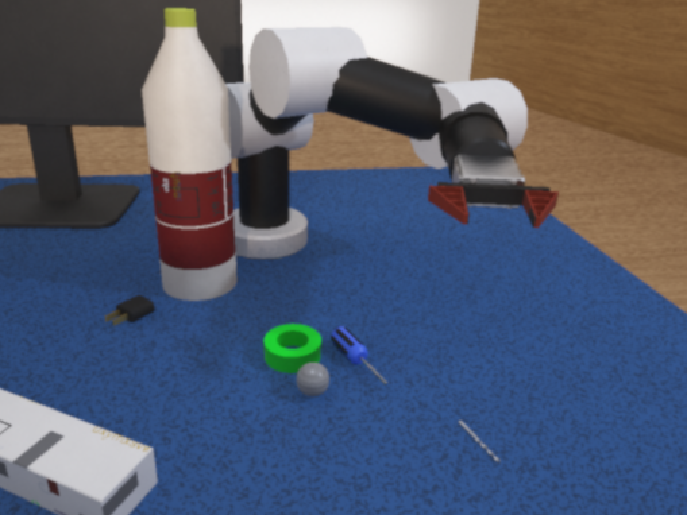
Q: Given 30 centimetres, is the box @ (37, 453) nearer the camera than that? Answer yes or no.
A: no
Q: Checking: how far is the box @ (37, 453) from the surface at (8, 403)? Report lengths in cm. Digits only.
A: 6.7
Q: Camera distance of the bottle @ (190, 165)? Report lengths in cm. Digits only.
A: 59.2
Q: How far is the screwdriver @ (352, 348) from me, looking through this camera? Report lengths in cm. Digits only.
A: 56.0
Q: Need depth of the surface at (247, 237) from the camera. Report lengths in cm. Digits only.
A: 74.6
